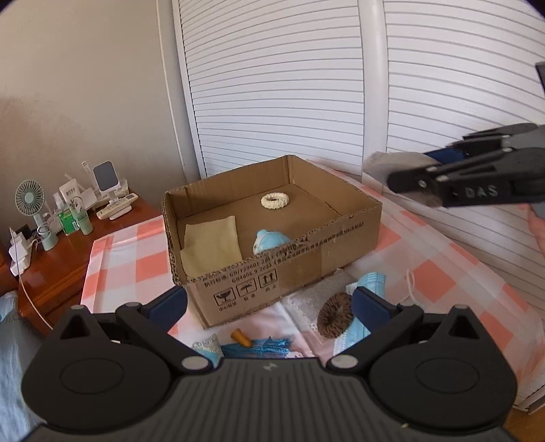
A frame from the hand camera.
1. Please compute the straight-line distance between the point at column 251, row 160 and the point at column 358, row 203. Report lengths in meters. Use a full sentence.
The 3D distance between the point at column 251, row 160 and the point at column 358, row 203 comes to 0.548 meters.
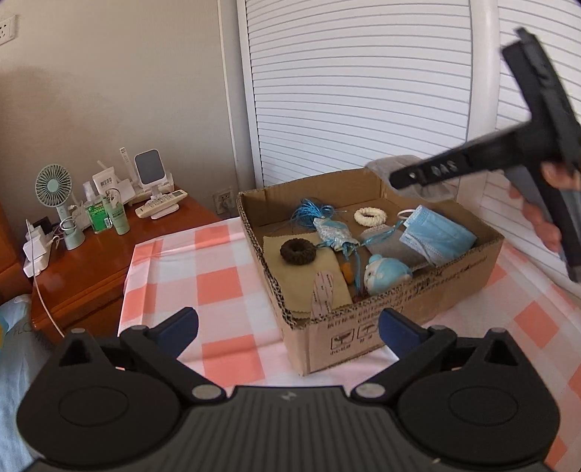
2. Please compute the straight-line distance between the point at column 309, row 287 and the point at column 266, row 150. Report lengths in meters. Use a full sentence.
The 3D distance between the point at column 309, row 287 and the point at column 266, row 150 comes to 0.760 meters.
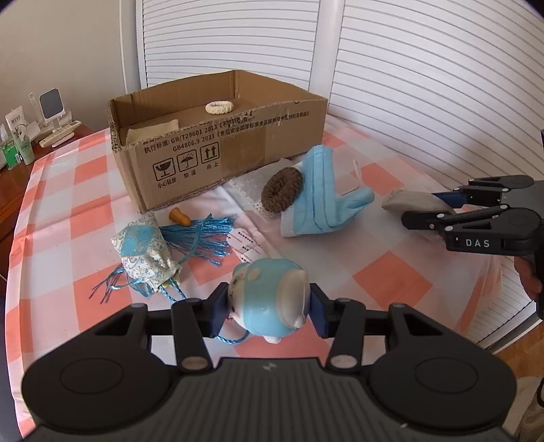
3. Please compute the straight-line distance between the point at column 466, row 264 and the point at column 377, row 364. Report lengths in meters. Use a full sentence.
The 3D distance between the point at column 466, row 264 and the point at column 377, row 364 comes to 0.248 meters.
